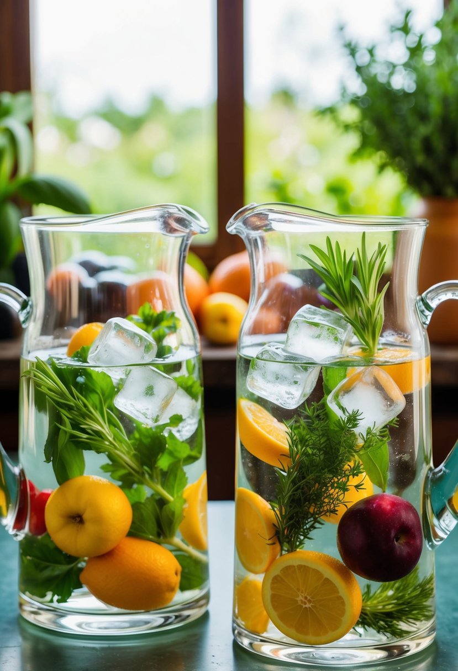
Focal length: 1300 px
Input: Is the citrus slice with rind located at [311, 596] less than 130 cm away from where the picture was taken?
[1] Yes
[2] No
Output: 1
Input: Could you tell me how far apart the citrus slice with rind located at [311, 596] and the fresh herb bunch located at [320, 472] really are?
[1] 8.1 cm
[2] 11.5 cm
Output: 1
Input: Range to point [116, 558]?
[1] 185.3 cm
[2] 88.1 cm
Output: 2
Input: I'd like the distance from the camera to the ice cube located at [368, 398].
[1] 135.2 cm
[2] 32.8 cm
[3] 84.3 cm
[4] 52.6 cm
Output: 3
